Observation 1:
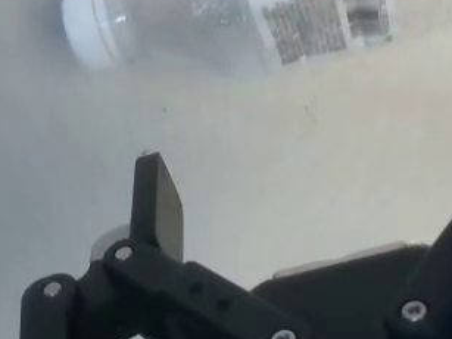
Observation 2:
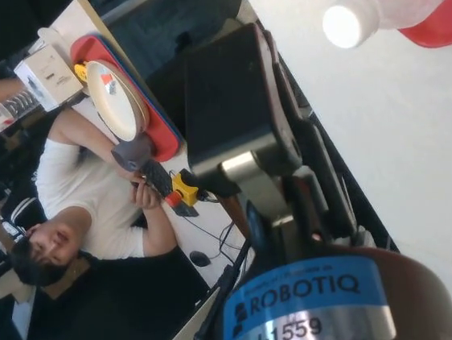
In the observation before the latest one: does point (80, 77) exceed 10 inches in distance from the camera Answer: Yes
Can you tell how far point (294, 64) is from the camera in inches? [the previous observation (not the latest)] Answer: The depth is 13.3 inches.
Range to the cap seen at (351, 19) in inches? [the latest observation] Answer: Roughly 12.5 inches from the viewpoint.
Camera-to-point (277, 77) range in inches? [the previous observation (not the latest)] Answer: It's 15.9 inches away.
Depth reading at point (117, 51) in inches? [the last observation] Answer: Looks like 48.8 inches.
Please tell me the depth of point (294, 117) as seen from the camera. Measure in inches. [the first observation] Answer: The depth is 16.5 inches.
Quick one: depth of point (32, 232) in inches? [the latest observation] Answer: Point (32, 232) sits about 71.1 inches away.
